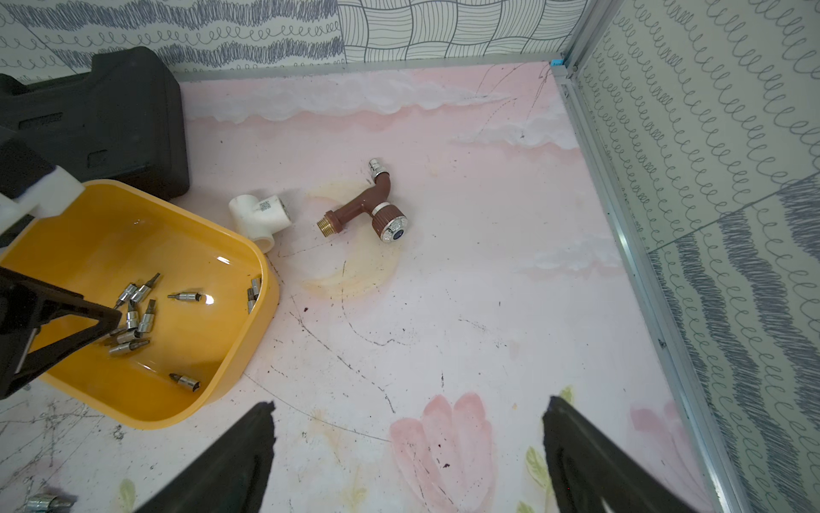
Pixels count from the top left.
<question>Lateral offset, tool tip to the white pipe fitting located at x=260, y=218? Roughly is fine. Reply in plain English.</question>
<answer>Compared with the fingertips, the white pipe fitting located at x=260, y=218 sits off to the side by 0.17 meters to the left.</answer>
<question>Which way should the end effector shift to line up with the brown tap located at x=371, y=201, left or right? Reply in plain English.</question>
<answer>To reach the brown tap located at x=371, y=201, the hand has to go left.</answer>
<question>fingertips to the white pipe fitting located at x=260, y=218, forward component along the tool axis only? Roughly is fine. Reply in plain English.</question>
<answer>Counting only the direction the gripper points, the white pipe fitting located at x=260, y=218 is ahead of the jaw tips by 0.24 meters.</answer>
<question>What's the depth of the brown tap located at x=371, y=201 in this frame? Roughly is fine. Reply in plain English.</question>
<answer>Looking through the camera, the brown tap located at x=371, y=201 is about 0.35 meters away.</answer>
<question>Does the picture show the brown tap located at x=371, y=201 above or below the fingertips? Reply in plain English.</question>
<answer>In the picture, the brown tap located at x=371, y=201 is above the fingertips.</answer>
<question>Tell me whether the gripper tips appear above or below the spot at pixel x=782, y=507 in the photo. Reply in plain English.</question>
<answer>In the photo, the gripper tips are above the spot at pixel x=782, y=507.</answer>
